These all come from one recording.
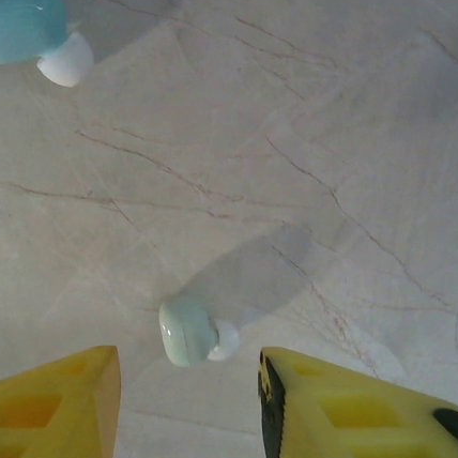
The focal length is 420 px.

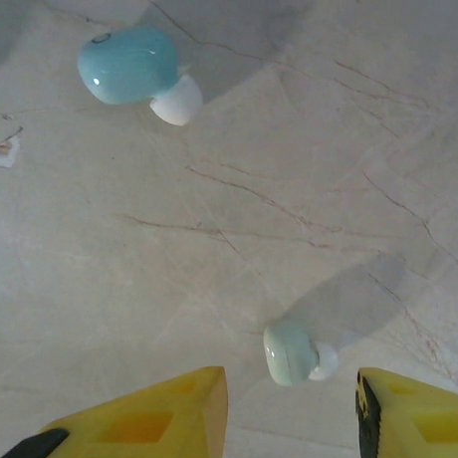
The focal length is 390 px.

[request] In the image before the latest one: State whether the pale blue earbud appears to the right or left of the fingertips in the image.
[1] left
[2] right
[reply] 1
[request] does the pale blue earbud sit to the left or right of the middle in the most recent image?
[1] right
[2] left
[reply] 2
